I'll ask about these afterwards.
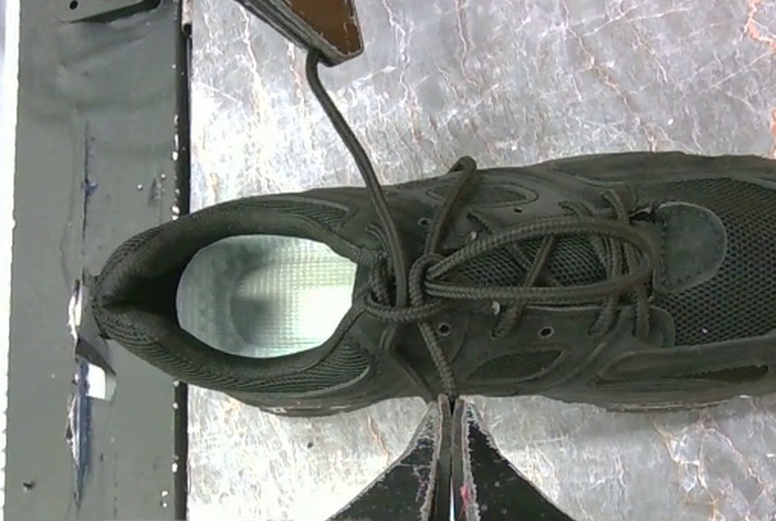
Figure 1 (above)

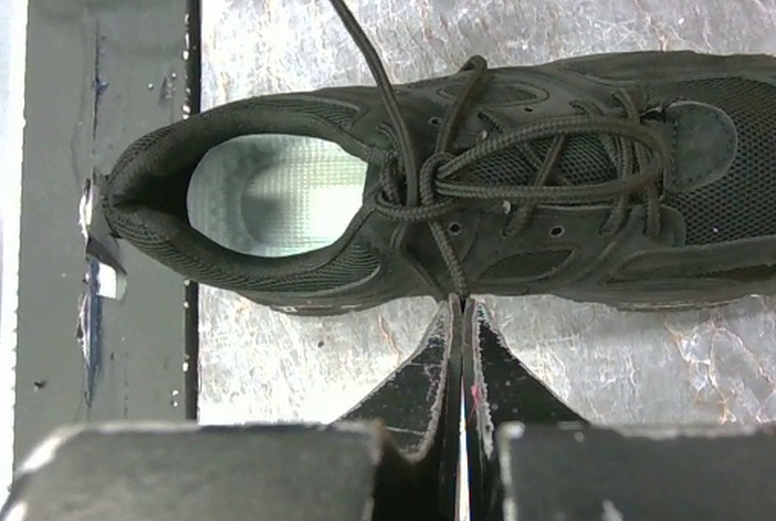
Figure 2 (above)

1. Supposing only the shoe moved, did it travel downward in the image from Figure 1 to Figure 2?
no
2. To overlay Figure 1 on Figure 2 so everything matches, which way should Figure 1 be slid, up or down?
up
